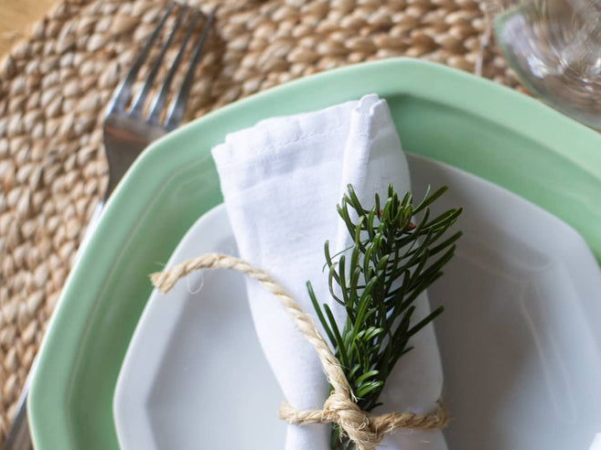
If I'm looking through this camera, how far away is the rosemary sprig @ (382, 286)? Around 34.1 cm
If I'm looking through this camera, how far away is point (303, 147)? Around 36.3 cm
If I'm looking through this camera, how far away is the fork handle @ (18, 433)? Around 41.2 cm
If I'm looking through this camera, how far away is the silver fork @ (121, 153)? Around 41.3 cm
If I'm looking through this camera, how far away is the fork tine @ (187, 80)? Around 41.5 cm
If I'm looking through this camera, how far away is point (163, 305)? Around 37.7 cm
